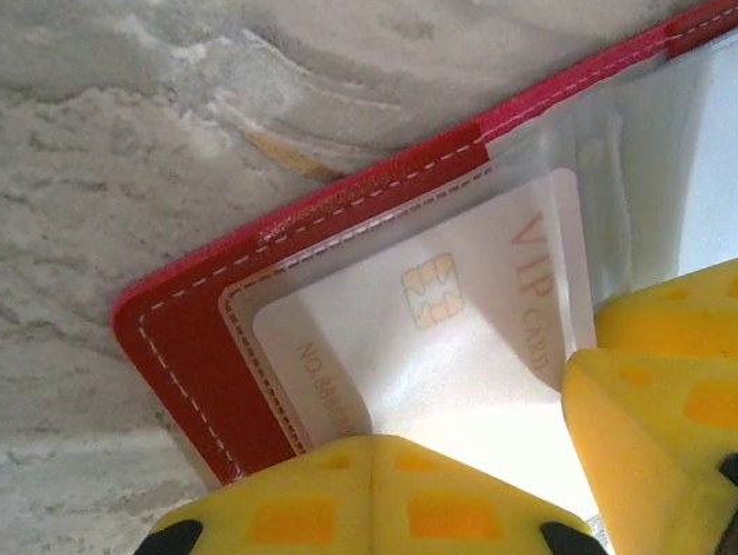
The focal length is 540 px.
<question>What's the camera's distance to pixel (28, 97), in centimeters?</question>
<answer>Around 5.6 centimeters</answer>
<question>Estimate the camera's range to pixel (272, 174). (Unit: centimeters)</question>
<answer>Around 7.2 centimeters</answer>
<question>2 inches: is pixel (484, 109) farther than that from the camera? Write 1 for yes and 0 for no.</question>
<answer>1</answer>
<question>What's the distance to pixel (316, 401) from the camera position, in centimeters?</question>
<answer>Around 8.5 centimeters</answer>
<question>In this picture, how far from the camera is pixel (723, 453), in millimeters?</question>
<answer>Around 67 millimeters</answer>
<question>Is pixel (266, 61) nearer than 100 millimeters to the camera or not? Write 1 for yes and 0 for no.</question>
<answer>1</answer>
